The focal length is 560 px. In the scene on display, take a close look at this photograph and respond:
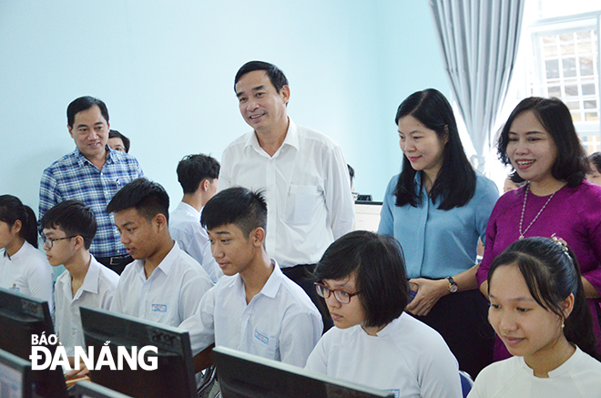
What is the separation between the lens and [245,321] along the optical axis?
1.87 metres

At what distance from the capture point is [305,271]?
7.93 feet

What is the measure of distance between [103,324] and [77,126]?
2.11 metres

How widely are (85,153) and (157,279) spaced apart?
1332 millimetres

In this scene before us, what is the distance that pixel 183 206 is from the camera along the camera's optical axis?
317cm

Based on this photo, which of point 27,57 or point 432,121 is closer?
point 432,121

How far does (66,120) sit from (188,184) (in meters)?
0.93

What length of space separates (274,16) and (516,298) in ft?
13.2

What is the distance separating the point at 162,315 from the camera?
7.10 feet

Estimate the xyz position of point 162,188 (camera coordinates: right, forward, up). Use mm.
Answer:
(-582, 2385, 42)

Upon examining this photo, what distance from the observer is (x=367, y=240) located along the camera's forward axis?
1.50m

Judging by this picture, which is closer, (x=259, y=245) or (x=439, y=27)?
(x=259, y=245)

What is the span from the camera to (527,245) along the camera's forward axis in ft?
4.52

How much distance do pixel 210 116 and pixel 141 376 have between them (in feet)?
10.8

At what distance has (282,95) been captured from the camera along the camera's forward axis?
2.53 meters

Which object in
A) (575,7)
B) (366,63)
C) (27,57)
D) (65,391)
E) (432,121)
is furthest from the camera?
(366,63)

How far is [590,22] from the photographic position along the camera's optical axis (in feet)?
15.8

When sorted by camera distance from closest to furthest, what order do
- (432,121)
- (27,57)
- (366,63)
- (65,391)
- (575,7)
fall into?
(65,391), (432,121), (27,57), (575,7), (366,63)

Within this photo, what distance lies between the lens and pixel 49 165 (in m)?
3.42

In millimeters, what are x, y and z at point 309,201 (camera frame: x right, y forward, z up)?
(38, 2482, -12)

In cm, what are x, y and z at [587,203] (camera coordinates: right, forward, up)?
(83, 162, -1)

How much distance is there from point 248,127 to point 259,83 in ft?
7.48

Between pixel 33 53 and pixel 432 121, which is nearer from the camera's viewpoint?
pixel 432 121
